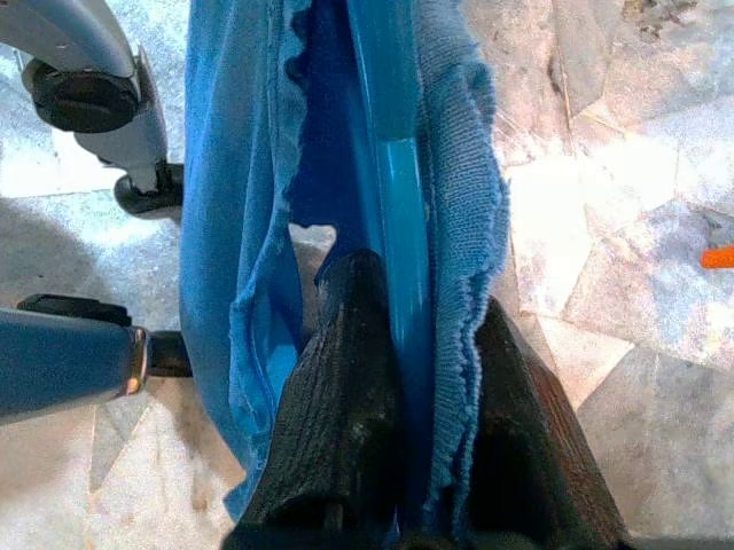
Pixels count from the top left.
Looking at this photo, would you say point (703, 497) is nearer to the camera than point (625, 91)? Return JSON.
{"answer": true}
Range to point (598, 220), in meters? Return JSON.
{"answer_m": 0.844}
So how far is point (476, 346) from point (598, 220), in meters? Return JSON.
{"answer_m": 0.887}
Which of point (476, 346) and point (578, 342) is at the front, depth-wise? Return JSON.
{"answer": "point (476, 346)"}
